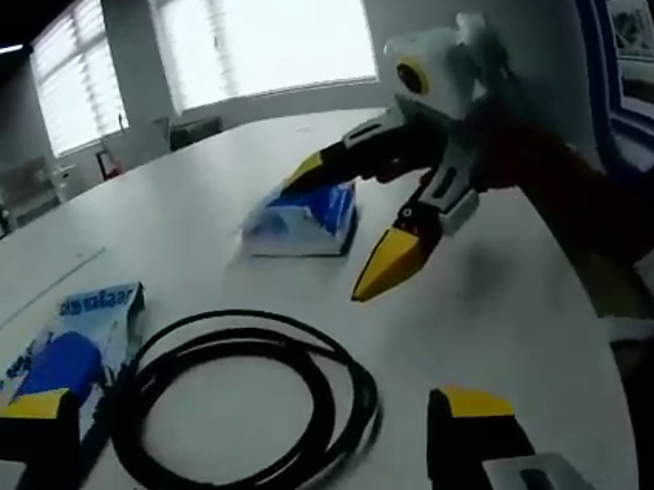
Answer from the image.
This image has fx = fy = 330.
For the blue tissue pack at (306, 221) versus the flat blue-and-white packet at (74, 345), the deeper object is the blue tissue pack.
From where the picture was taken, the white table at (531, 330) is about 19 cm away.
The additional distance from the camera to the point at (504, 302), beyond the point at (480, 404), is 13 cm.
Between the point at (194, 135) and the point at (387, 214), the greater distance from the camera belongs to the point at (194, 135).
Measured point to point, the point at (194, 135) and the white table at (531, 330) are 236 cm apart.
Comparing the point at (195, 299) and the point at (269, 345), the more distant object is the point at (195, 299).
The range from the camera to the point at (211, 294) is 27 cm.
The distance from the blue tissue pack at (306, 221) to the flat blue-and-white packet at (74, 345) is 23 cm.
